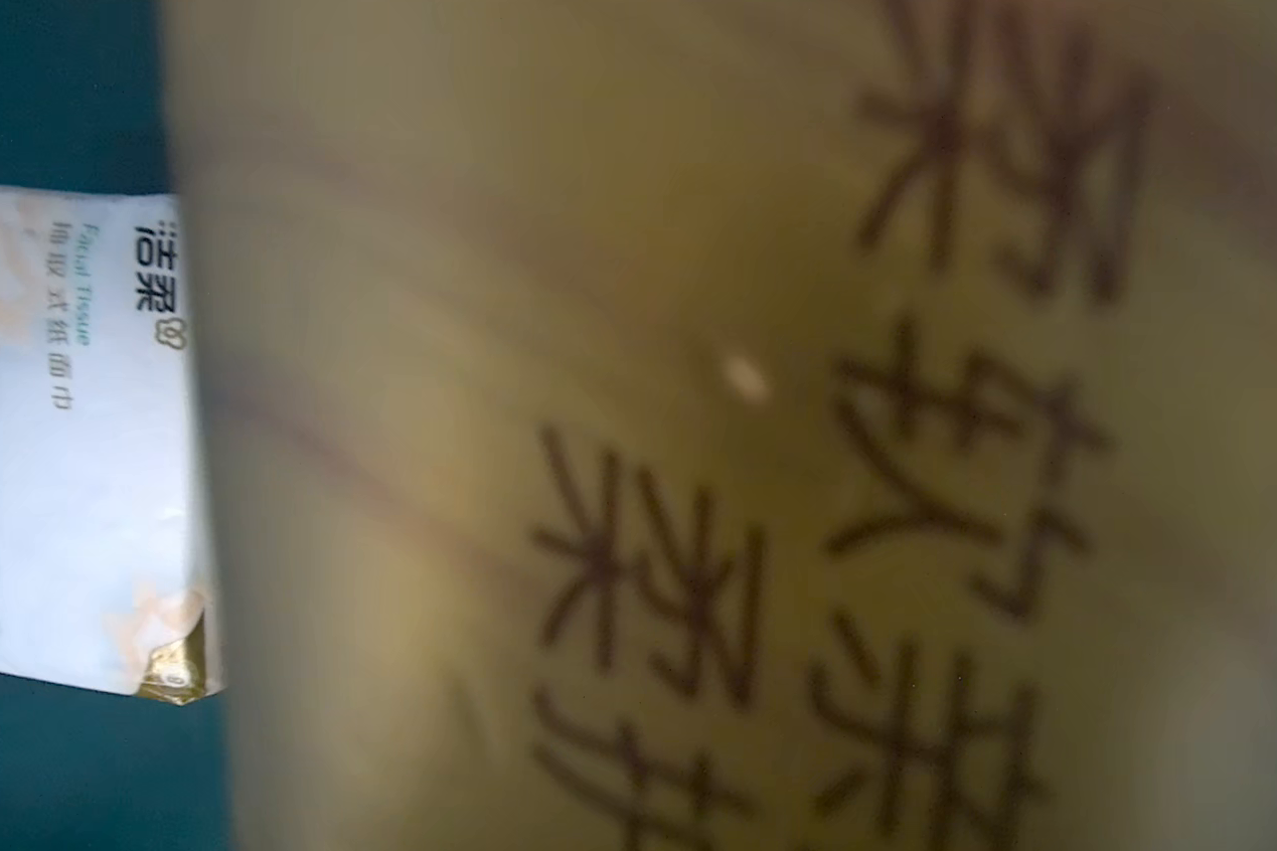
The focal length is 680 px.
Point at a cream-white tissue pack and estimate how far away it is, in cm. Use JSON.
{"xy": [70, 567], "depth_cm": 19.5}
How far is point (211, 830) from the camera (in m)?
0.265
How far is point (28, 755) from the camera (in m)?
0.274
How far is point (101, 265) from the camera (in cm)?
18.2
